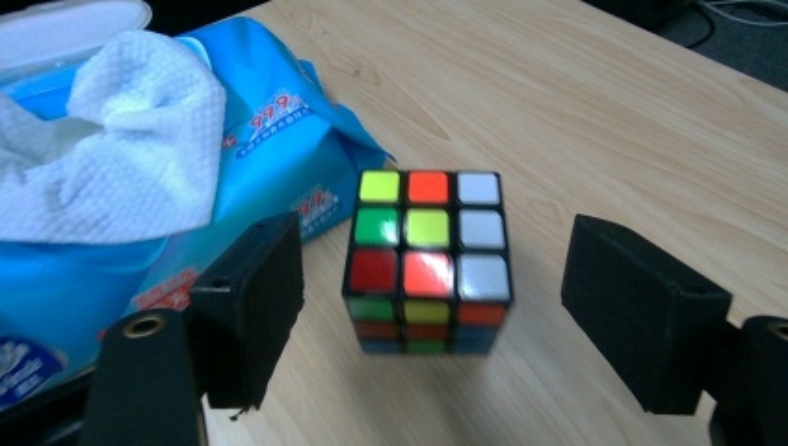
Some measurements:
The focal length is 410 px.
Which side of the puzzle cube at (x=426, y=261), right or left from the camera's view, is farther from the white wipe for a hand to reach in? right
Answer false or true: the white wipe is to the left of the puzzle cube at (x=426, y=261). true
